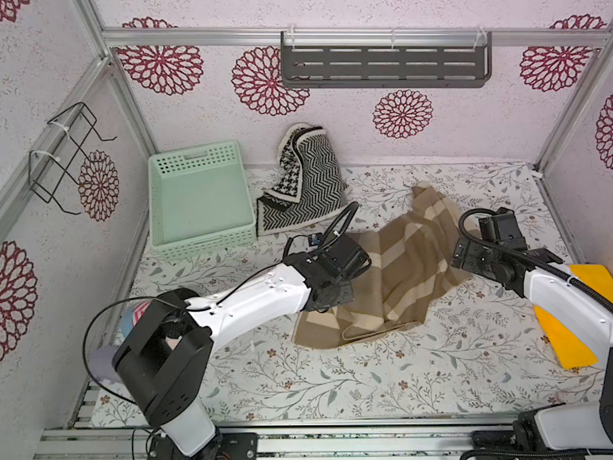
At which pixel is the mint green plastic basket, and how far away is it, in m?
(207, 180), 1.231 m
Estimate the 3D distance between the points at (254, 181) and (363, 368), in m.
0.625
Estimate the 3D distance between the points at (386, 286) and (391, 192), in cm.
32.1
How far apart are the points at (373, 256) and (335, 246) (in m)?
0.314
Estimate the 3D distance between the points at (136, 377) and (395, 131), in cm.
93.8
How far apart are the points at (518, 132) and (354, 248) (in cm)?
77.6
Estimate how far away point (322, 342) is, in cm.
89.5
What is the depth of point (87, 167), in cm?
92.5
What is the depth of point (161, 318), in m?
0.459
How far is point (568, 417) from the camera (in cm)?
58.5
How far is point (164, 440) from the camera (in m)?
0.766
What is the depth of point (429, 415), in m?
0.815
